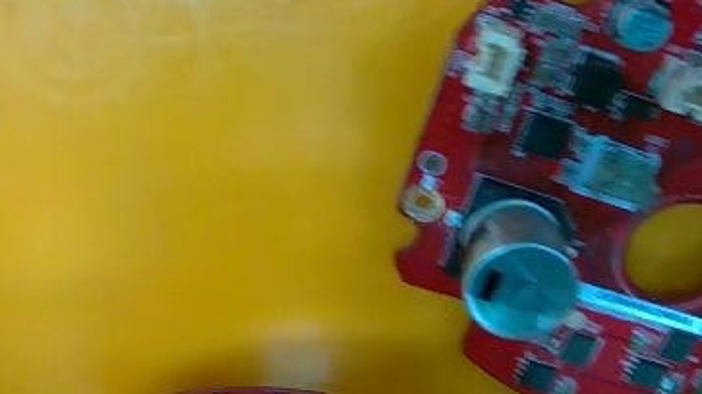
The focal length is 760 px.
Q1. The metal cylinder at [517, 269] should sit in the middle of the final image. Adding canvas is not allowed, only trimming: which side, right or left?
A1. left

Q2. Turning the image 90 degrees clockwise, in which half would the metal cylinder at [517, 269] land, bottom or top?
A2. bottom

